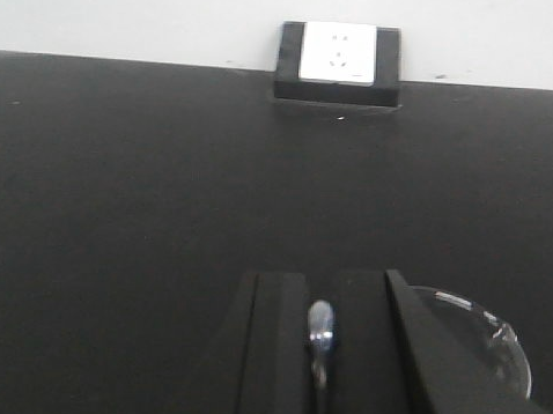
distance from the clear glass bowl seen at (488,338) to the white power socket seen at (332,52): 0.405 m
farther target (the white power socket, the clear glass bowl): The white power socket
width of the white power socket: 0.086 m
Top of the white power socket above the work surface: 0.066 m
